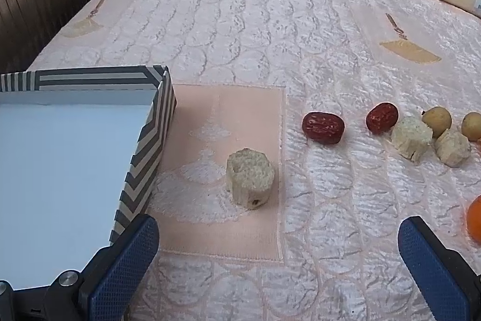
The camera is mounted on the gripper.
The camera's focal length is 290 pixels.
Query: Quick one: depth of the pale cut chunk?
Result: It's roughly 154mm from the lens.
Query: will need to grip the pale cut chunk, how wide is it
Result: It's about 26mm across.
Query: Figure out whether the striped box or the pink quilted bed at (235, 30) is nearer the camera.
Result: The striped box, by the look of it.
